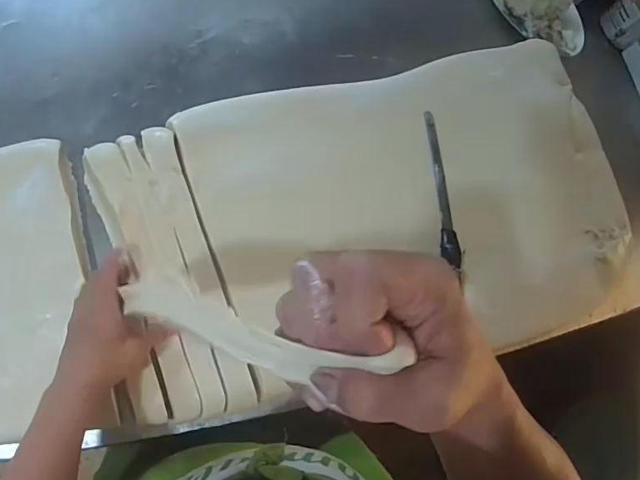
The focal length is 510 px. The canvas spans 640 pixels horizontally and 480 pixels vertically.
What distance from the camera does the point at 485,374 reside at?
257 mm

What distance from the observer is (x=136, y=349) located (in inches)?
19.94

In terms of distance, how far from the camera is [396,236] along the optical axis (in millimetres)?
651

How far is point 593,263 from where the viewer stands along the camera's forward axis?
79.3 cm

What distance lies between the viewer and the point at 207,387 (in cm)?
55.4

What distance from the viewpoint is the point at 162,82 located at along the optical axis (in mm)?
652
